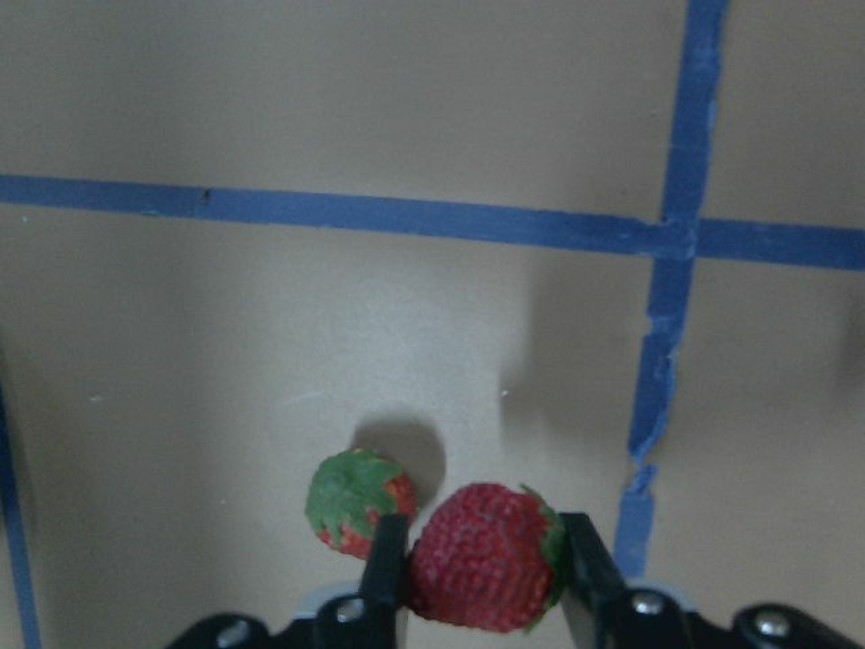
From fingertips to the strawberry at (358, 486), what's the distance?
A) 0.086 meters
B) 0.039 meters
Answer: B)
